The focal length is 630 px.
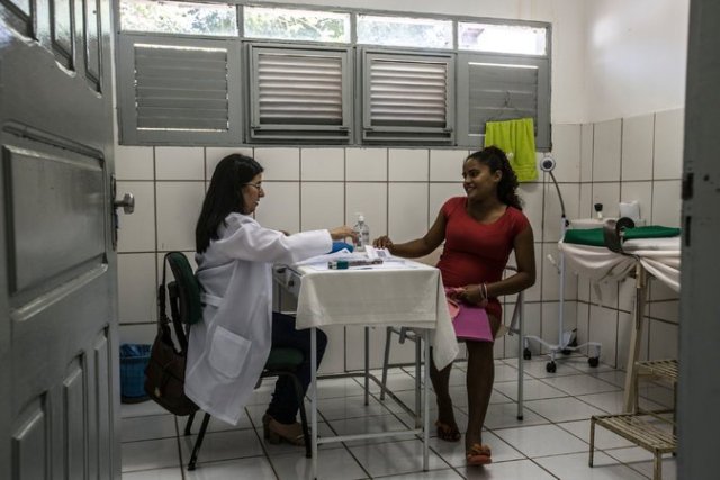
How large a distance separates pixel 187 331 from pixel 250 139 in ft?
4.10

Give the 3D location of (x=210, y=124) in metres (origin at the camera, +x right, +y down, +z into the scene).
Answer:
(-0.79, -0.61, 3.34)

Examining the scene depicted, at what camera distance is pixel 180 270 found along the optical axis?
2.34 m

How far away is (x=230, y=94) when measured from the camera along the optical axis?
3352 millimetres

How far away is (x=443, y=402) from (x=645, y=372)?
851 millimetres

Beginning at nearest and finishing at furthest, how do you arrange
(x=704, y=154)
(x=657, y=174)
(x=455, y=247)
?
(x=704, y=154) → (x=455, y=247) → (x=657, y=174)

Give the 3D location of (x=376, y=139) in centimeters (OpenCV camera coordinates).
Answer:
(9, -57, 358)

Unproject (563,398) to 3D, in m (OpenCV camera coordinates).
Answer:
(1.02, 0.80, 3.18)

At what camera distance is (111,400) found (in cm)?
136

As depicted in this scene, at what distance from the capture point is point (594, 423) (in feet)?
7.78

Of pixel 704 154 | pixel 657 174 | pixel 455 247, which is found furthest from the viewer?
pixel 657 174

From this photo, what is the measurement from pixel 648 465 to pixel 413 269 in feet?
3.89

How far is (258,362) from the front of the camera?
2.38 meters

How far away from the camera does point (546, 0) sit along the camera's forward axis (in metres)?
3.83

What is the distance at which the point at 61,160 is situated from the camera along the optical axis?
97 centimetres

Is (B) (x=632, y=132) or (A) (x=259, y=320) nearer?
(A) (x=259, y=320)

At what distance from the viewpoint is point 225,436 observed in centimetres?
271

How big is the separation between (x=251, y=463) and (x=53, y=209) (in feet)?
5.82

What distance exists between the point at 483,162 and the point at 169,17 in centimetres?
182

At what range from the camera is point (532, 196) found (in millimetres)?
3842

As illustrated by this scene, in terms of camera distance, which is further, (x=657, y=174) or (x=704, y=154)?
(x=657, y=174)

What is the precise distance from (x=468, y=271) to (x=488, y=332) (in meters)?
0.32

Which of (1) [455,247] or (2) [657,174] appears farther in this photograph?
(2) [657,174]
